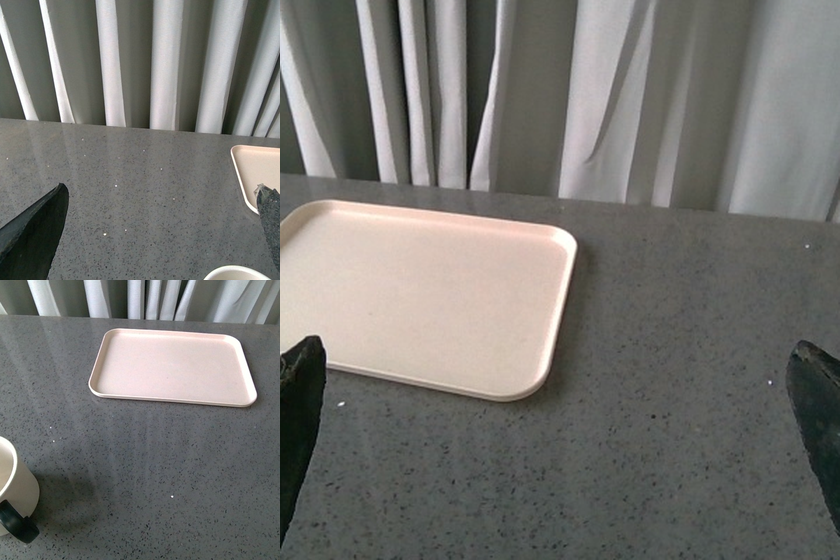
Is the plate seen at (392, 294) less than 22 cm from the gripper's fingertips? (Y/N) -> N
